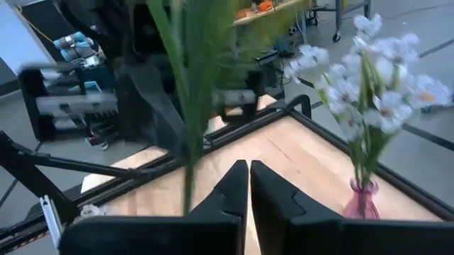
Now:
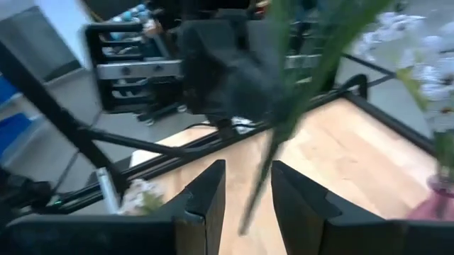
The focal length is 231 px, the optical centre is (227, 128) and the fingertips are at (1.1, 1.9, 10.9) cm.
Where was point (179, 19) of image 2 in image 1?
[120, 57]
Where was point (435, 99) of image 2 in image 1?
[339, 114]
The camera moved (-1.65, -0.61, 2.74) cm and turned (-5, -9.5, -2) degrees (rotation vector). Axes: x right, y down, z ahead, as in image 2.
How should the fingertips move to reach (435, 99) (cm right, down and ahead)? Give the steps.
Match in image 1: (339, 114)
Lens distortion: small
Corrected for the turn = (339, 114) rotated by (5, 9.5, 2) degrees = (393, 96)
Disparity in x = 393 - 435 = -42 px
Pixels from centre = 393 - 227 = 166 px
Depth = (focal length * move right - pixels from centre * move ahead) / disparity = (231 * (-1.65) - 166 * 2.74) / (-42) = (-381.15 - 454.84) / (-42) = -835.99 / (-42) = 19.9 cm
Right of the camera ≈ 18.1 cm
Down from the camera ≈ -2.6 cm
Offset = (right, down, depth) - fingertips = (18.1, -2.6, 19.9) - (1.1, 1.9, 10.9) = (17.0, -4.5, 9.0) cm
Between the fingers? no
